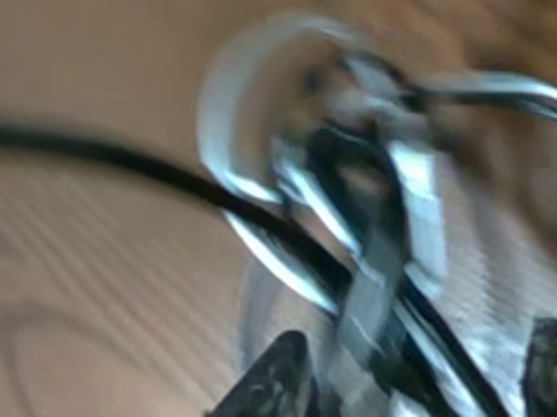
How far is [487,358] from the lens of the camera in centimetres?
25.6

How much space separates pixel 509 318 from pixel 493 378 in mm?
22

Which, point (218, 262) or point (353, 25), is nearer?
point (353, 25)

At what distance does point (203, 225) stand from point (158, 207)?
2.8 cm

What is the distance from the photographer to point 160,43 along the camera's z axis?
353 millimetres

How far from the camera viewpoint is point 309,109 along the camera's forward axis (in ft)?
0.993

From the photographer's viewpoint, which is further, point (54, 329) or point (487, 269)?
point (54, 329)

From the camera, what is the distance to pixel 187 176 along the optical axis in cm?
34.0

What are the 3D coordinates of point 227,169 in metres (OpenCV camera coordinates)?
(-0.021, -0.018, 0.326)

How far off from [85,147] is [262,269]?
0.407ft

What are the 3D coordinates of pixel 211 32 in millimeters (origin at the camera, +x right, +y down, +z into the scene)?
(-30, -81, 335)

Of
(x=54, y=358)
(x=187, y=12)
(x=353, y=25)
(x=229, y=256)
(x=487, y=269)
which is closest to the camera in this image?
(x=487, y=269)

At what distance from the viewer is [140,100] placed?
1.176ft

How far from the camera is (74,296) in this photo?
1.237 feet

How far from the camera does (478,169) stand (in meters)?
0.259

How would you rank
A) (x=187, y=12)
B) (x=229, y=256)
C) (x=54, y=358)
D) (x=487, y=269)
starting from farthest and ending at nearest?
(x=54, y=358)
(x=187, y=12)
(x=229, y=256)
(x=487, y=269)

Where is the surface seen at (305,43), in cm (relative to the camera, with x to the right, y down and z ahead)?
(1.2, -7.1, 30.5)

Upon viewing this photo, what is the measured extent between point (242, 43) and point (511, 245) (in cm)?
15.1

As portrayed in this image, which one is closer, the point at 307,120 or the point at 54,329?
the point at 307,120

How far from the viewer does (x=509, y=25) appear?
0.254m

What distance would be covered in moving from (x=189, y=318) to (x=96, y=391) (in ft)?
0.217

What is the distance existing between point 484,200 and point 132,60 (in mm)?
193

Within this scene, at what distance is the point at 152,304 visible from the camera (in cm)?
34.8
